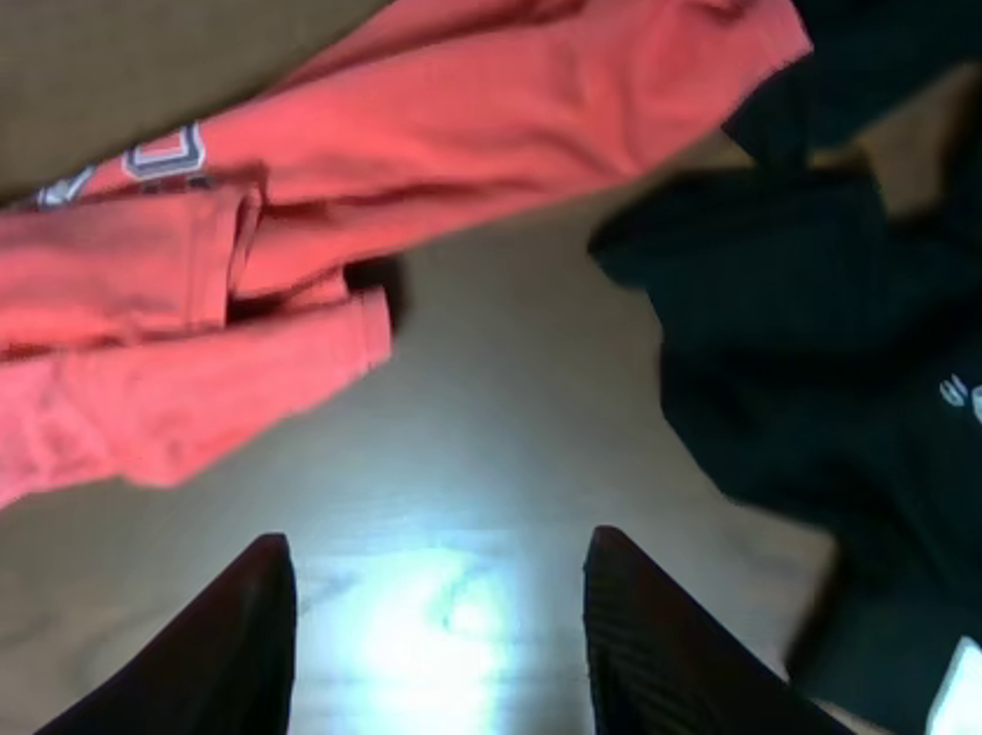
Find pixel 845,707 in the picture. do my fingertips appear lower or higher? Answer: higher
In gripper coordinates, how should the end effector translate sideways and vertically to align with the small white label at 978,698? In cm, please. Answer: 28.3cm right / 27.5cm down
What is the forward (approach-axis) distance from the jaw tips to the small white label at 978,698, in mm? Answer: approx. 202mm
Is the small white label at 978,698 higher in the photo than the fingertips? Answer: no
